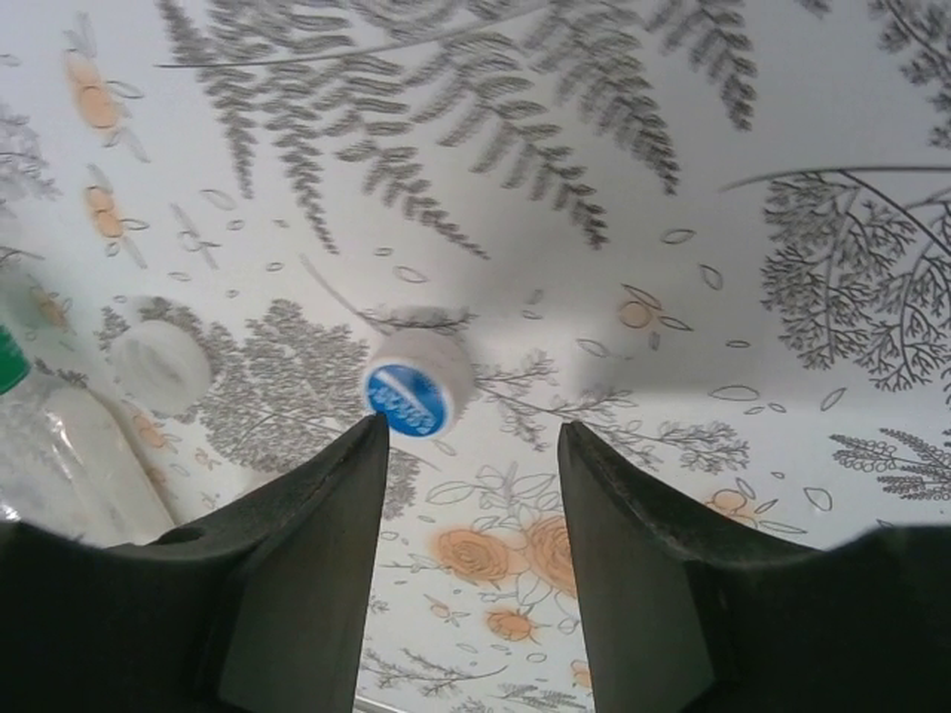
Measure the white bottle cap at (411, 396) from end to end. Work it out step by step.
True size ≈ 3.0 cm
Edges: (394, 430), (441, 337)
Size in the image = √((441 - 394)² + (430 - 337)²) = 104 px
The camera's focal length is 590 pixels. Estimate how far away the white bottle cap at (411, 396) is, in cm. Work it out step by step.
Depth = focal length · true size / size in the image = 590 · 3.0 / 104 = 17.0 cm
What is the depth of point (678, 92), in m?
0.113
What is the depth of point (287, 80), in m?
0.138
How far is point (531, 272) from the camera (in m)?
0.144
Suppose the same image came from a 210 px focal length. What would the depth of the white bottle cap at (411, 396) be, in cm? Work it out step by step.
Depth = focal length · true size / size in the image = 210 · 3.0 / 104 = 6.1 cm
